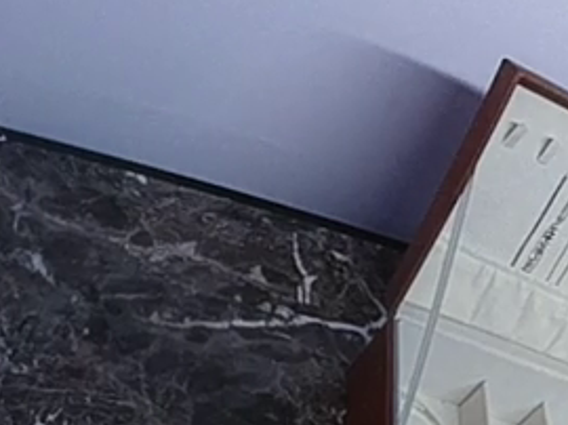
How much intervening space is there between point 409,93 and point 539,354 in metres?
0.212

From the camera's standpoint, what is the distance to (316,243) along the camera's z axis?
56.6 centimetres

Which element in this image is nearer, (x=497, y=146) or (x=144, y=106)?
(x=497, y=146)

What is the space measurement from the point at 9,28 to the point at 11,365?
254 mm

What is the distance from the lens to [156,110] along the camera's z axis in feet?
1.793

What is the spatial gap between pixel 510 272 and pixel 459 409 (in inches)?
4.11

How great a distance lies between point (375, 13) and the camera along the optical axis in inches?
19.55

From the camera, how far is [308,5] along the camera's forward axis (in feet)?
1.615

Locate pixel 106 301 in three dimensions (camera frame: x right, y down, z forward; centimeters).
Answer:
(-11.3, 5.6, 44.7)

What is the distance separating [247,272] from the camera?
0.513 meters

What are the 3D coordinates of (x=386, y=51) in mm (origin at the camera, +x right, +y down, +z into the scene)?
(75, -117, 515)

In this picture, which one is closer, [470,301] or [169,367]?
[169,367]

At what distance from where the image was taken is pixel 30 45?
0.506m

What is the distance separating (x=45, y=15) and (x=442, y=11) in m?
0.282

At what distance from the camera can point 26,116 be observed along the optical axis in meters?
0.546

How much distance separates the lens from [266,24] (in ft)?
1.648

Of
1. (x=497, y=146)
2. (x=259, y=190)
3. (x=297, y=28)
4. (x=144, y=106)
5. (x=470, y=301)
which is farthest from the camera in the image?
(x=259, y=190)

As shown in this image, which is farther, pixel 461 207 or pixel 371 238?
pixel 371 238

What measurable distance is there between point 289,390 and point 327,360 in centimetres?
4.1

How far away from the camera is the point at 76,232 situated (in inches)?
18.84

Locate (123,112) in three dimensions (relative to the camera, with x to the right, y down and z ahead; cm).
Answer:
(-12.3, -7.8, 54.6)

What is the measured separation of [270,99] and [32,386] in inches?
10.87

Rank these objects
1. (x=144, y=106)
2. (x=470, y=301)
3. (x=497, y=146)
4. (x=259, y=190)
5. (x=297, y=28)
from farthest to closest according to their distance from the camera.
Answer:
(x=259, y=190)
(x=144, y=106)
(x=297, y=28)
(x=470, y=301)
(x=497, y=146)
